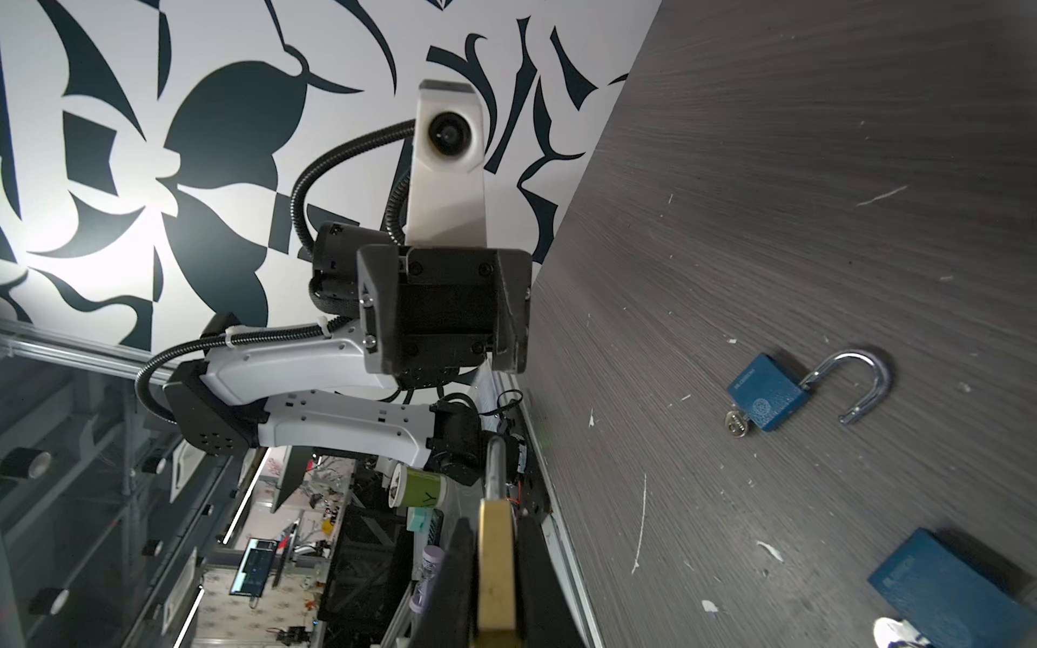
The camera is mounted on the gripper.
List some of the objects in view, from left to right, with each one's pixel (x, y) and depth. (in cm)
- blue box: [764, 391], 24.0 cm
- blue padlock: [765, 394], 23.9 cm

